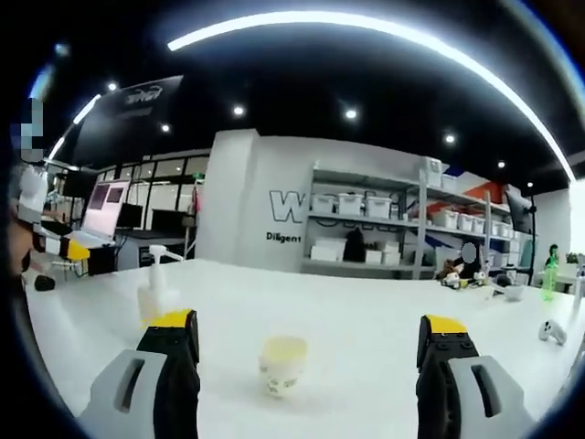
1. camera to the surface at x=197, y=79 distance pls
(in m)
1.84 m.
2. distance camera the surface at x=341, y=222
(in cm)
303 cm.
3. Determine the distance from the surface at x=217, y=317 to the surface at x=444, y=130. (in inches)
156 in.
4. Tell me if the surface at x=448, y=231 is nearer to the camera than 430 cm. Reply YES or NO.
YES.
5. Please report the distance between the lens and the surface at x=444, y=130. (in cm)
245 cm.
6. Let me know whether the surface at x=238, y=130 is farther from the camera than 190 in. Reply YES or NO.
NO.
